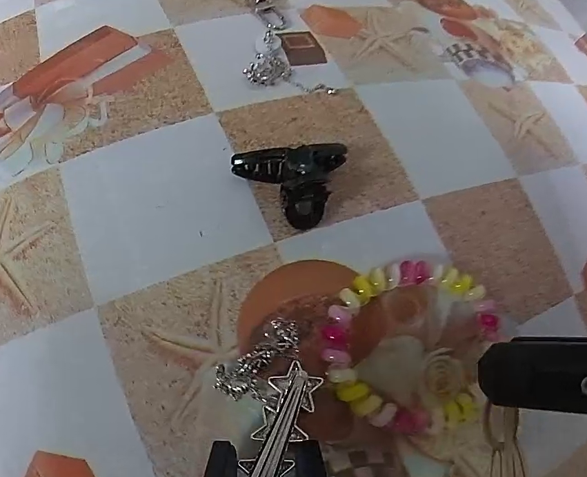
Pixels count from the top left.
Find the distance between pixel <350, 205> and the camera. Reply in plain English.
It's 16.4 centimeters away.
Find the distance between pixel <27, 416> and the camera. Reply in plain English.
It's 11.0 centimeters away.
Find the distance between pixel <60, 248> and the camera. Reply in plain English.
It's 13.6 centimeters away.
Find the distance between pixel <379, 420> and the camera. Reply in plain English.
It's 12.8 centimeters away.
Find the distance between pixel <323, 169> and the camera. Reply in plain English.
It's 15.2 centimeters away.
Find the distance between pixel <42, 473> and the camera. Reply in plain English.
It's 10.4 centimeters away.
